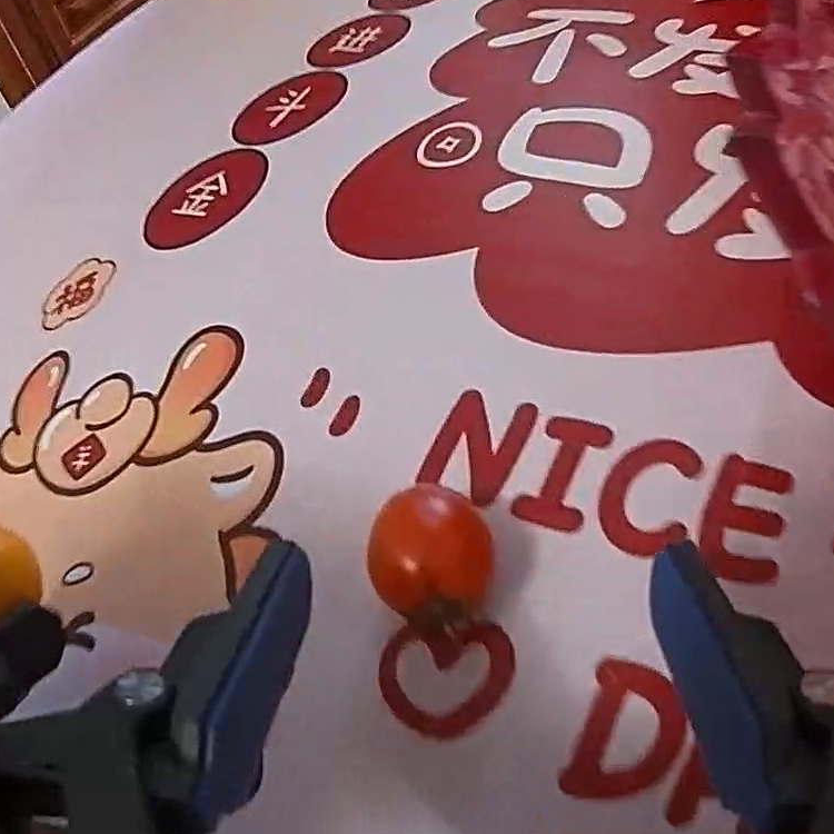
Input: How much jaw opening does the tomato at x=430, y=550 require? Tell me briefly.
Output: Edge to edge, the tomato at x=430, y=550 spans 2.7 cm.
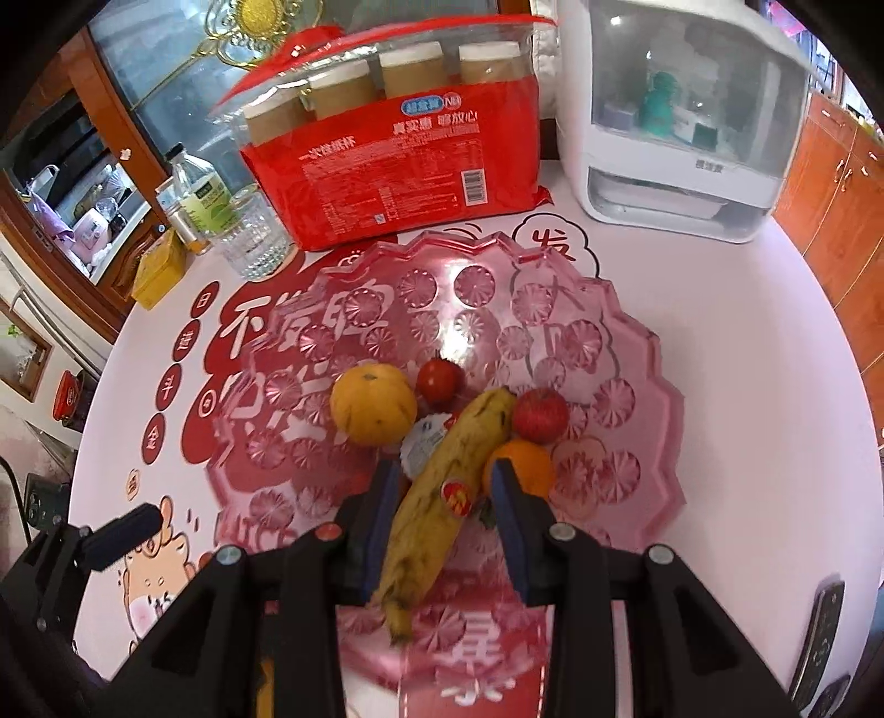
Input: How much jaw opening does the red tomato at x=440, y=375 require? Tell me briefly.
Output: Edge to edge, the red tomato at x=440, y=375 spans 2.8 cm.
